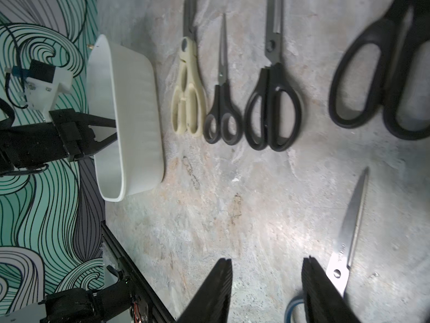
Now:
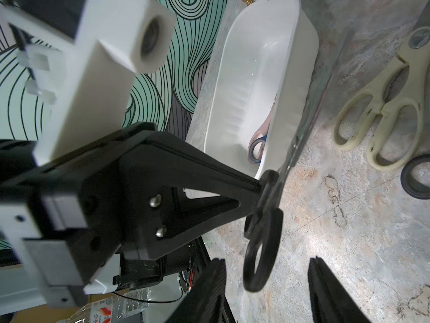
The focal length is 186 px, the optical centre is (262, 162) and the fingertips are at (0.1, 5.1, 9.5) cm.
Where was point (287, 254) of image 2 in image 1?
[182, 233]
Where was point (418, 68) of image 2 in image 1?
[189, 63]
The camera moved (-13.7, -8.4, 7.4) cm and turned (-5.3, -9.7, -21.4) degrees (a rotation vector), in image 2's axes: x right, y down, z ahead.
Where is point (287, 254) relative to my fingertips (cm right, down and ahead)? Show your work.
Same point in image 1: (182, 233)
Lens distortion: small
Corrected for the turn = (182, 233) rotated by (5.3, 9.7, 21.4) degrees = (203, 185)
Shift in x = 203 - 287 = -84 px
Pixels from centre = 203 - 262 = -59 px
Depth = (focal length * move right - pixels from centre * move ahead) / shift = (186 * (-13.7) - (-59) * 7.4) / (-84) = (-2548.2 - (-436.6)) / (-84) = -2111.6 / (-84) = 25.1 cm
Right of the camera ~ 3.3 cm
Down from the camera ~ 11.7 cm
Offset = (right, down, depth) - fingertips = (3.3, 11.7, 25.1) - (0.1, 5.1, 9.5) = (3.2, 6.6, 15.6) cm
Between the fingers? no
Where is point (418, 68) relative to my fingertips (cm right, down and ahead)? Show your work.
Same point in image 1: (189, 63)
Lens distortion: small
Corrected for the turn = (189, 63) rotated by (5.3, 9.7, 21.4) degrees = (264, 29)
Shift in x = 264 - 418 = -154 px
Pixels from centre = 264 - 262 = 2 px
Depth = (focal length * move right - pixels from centre * move ahead) / shift = (186 * (-13.7) - 2 * 7.4) / (-154) = (-2548.2 - 14.8) / (-154) = -2563 / (-154) = 16.6 cm
Right of the camera ~ 13.9 cm
Down from the camera ~ -7.8 cm
Offset = (right, down, depth) - fingertips = (13.9, -7.8, 16.6) - (0.1, 5.1, 9.5) = (13.8, -12.9, 7.1) cm
Between the fingers? no
